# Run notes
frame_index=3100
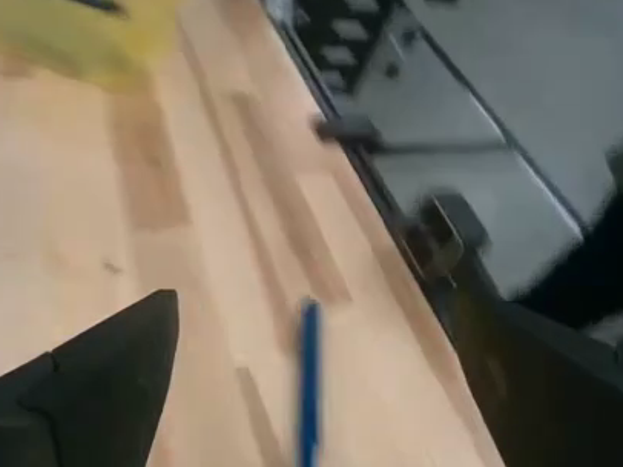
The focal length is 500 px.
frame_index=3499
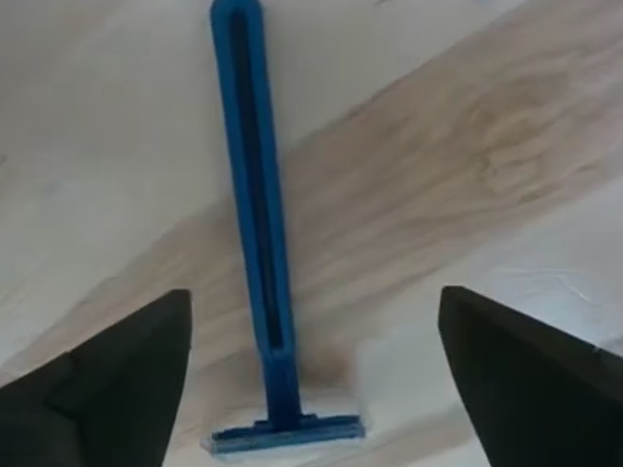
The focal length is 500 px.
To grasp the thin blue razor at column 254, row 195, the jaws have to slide left.
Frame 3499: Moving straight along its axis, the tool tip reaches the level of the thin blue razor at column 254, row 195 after 1.2 cm.
